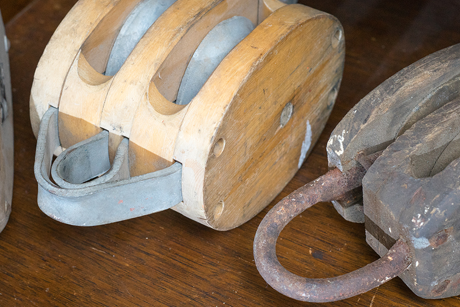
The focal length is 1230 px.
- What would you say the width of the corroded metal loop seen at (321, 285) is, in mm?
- about 81 mm
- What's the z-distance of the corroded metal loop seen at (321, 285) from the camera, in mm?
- about 708 mm
